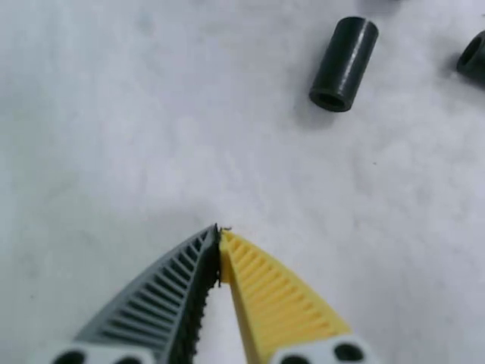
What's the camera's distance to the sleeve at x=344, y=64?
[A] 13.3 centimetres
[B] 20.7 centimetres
[A]

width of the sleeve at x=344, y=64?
1.7 centimetres

